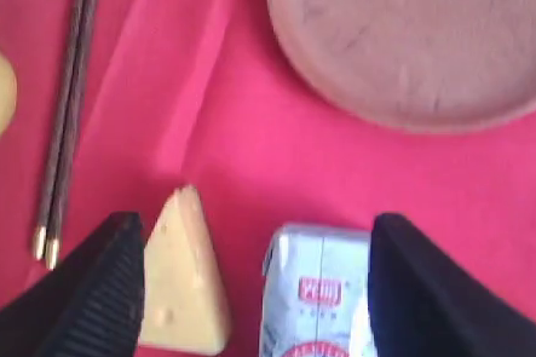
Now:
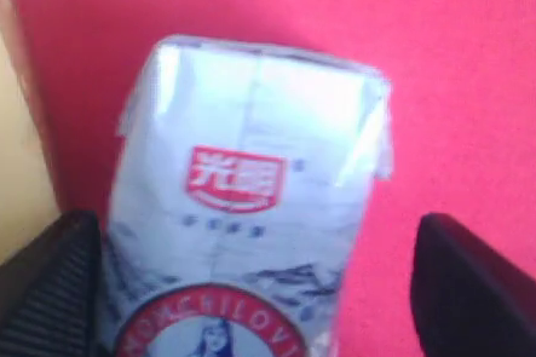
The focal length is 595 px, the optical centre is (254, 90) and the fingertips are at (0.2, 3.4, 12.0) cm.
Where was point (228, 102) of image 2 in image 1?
[312, 257]
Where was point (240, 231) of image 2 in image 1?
[325, 316]
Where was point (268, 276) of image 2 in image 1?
[341, 336]
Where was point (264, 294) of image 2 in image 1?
[339, 344]
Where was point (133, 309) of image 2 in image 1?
[281, 354]
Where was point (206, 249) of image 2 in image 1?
[311, 324]
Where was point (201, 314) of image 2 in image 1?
[313, 354]
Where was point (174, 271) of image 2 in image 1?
[298, 335]
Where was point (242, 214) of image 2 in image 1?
[325, 308]
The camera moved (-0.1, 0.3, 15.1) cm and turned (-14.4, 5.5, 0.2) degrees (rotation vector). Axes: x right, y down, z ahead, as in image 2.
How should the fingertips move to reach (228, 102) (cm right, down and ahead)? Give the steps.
Same point in image 1: (312, 257)
Lens distortion: too large to triangulate
Estimated depth ≈ 10.2 cm
Right of the camera = (x - centre x) × depth / focal length = (228 - 254) × 10.2 / 595 = -0.4 cm
Down from the camera = (y - centre y) × depth / focal length = (102 - 90) × 10.2 / 595 = 0.2 cm
Offset = (right, down, depth) - fingertips = (-0.4, 0.2, 10.2) - (0.2, 3.4, 12.0) = (-0.6, -3.2, -1.8) cm
Between the fingers? no
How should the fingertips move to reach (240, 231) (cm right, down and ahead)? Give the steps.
Same point in image 1: (325, 316)
Lens distortion: small
With the camera's turn undone = (325, 316) rotated by (14.4, -5.5, -0.2) degrees = (265, 156)
Shift in y = 156 - 231 = -75 px
Pixels from centre = 156 - 90 = 66 px
Depth = (focal length × move down - pixels from centre × move ahead) / shift = (595 × 0.3 - 66 × 15.1) / (-75) = (178.5 - 996.6) / (-75) = -818.1 / (-75) = 10.9 cm
Right of the camera = (x - centre x) × depth / focal length = (240 - 254) × 10.9 / 595 = -0.3 cm
Down from the camera = (y - centre y) × depth / focal length = (231 - 90) × 10.9 / 595 = 2.6 cm
Offset = (right, down, depth) - fingertips = (-0.3, 2.6, 10.9) - (0.2, 3.4, 12.0) = (-0.5, -0.8, -1.1) cm
Between the fingers? maybe
